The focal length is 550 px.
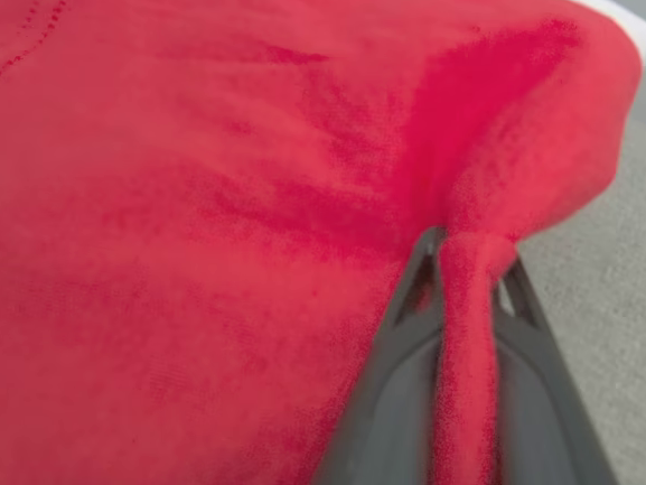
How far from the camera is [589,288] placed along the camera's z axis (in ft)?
0.52

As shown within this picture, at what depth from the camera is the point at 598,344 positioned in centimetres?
14.7

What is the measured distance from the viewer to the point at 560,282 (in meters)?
0.16

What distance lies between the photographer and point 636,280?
0.16 m
